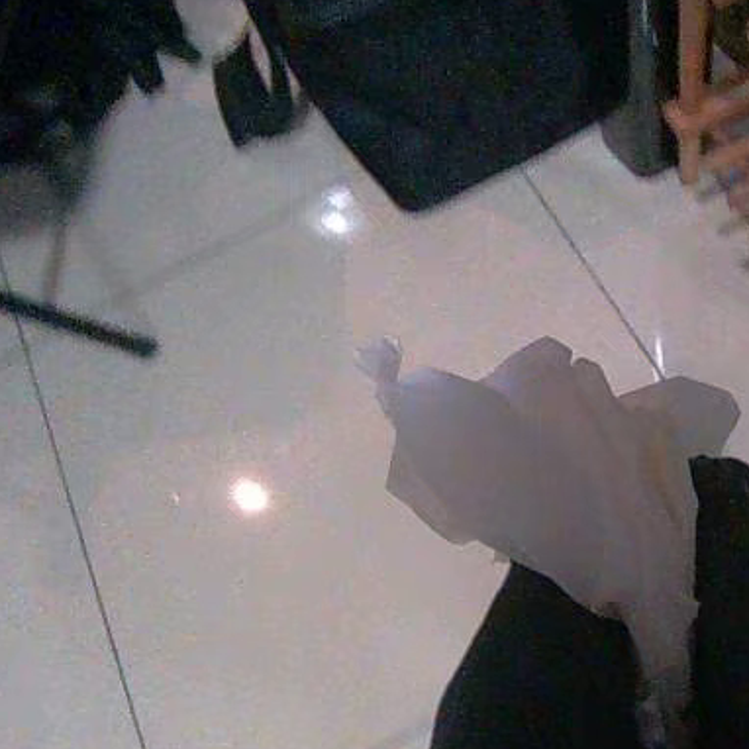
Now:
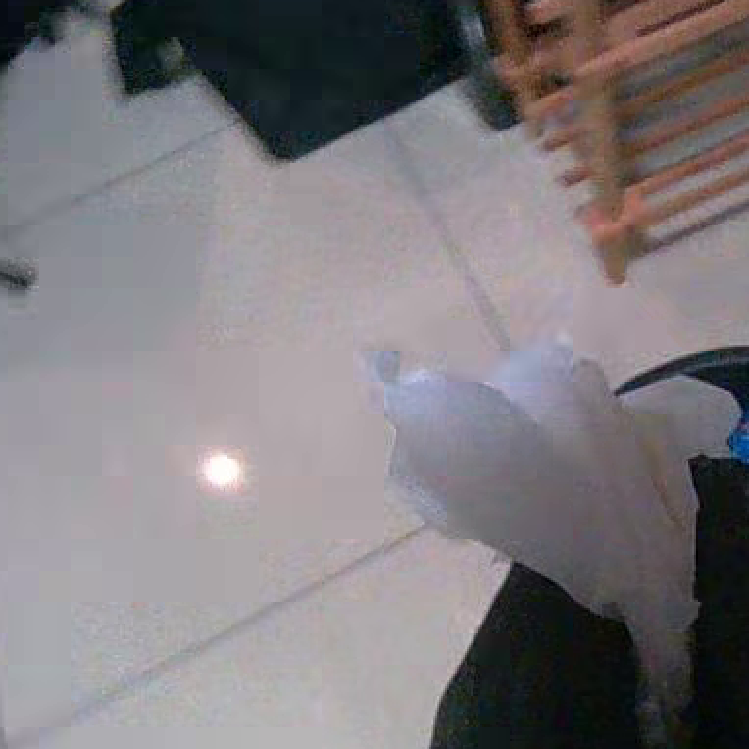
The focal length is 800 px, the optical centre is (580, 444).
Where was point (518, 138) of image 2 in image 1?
[674, 185]
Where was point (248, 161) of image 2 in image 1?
[373, 214]
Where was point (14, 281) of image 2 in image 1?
[133, 345]
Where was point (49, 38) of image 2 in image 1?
[146, 87]
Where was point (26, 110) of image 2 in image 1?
[130, 163]
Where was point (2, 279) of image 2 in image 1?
[120, 344]
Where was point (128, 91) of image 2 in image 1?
[240, 140]
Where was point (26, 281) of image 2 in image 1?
[145, 345]
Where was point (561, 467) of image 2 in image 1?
moved
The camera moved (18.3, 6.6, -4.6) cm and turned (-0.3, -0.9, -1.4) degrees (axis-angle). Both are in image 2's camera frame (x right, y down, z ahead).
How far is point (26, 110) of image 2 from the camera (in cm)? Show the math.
Match in image 1: (130, 163)
Lens distortion: small
With the camera's turn undone = (130, 163) rotated by (0.3, 0.9, 1.4) degrees = (153, 150)
Shift in x = 153 - 26 = 127 px
Pixels from centre = 153 - 580 = -427 px
Depth = (focal length * move right - pixels from centre * move ahead) / shift = (800 * 18.3 - (-427) * (-4.6)) / 127 = (14640 - 1964.2) / 127 = 12675.8 / 127 = 99.8 cm
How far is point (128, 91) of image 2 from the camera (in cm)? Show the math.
Match in image 1: (240, 140)
Lens distortion: small
With the camera's turn undone = (240, 140) rotated by (0.3, 0.9, 1.4) degrees = (262, 129)
Shift in x = 262 - 128 = 134 px
Pixels from centre = 262 - 580 = -318 px
Depth = (focal length * move right - pixels from centre * move ahead) / shift = (800 * 18.3 - (-318) * (-4.6)) / 134 = (14640 - 1462.8) / 134 = 13177.2 / 134 = 98.3 cm
